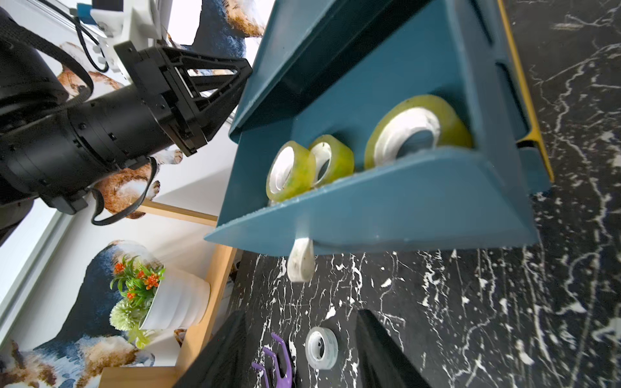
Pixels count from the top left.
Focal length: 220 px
Input: how do i move the hand so it points straight at the blue drawer at (404, 50), left/right and up/down
(Unit: centimeters)
Output: right 7.1, then up 10.6
Input: pointing at the stored roll at (423, 113): required horizontal and vertical move
(Unit: centimeters)
Output: right 5.9, then up 7.4
Input: up/down in my cam frame to face the yellow-green tape roll at (331, 152)
Output: up
Input: Along the approach vector, what's the offset from the TCP to the yellow-green tape roll at (331, 152)? (Unit: centimeters)
Output: 8.9
Input: Which direction and how far sideways to align the fingertips with the yellow-green tape roll at (331, 152)? (Unit: centimeters)
Output: right 2.0
